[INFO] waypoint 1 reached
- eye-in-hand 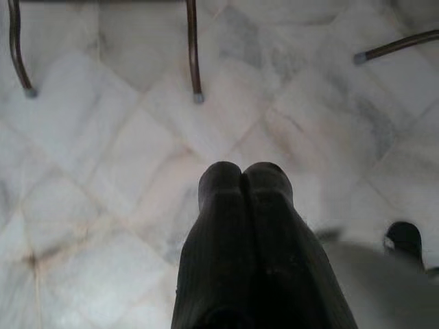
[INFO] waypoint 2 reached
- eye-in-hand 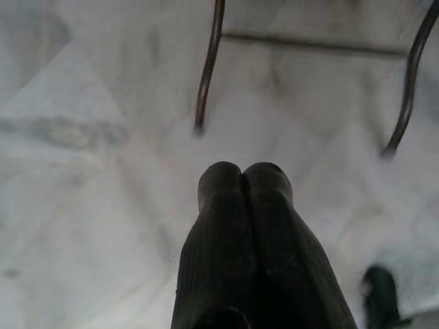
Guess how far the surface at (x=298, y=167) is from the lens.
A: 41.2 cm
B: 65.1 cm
B: 65.1 cm
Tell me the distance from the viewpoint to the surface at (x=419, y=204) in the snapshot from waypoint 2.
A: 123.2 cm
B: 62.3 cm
B: 62.3 cm
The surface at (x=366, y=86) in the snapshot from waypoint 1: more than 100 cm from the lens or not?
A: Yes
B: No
B: No
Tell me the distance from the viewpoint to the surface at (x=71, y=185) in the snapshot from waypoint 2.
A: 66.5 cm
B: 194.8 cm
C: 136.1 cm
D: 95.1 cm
A: 66.5 cm
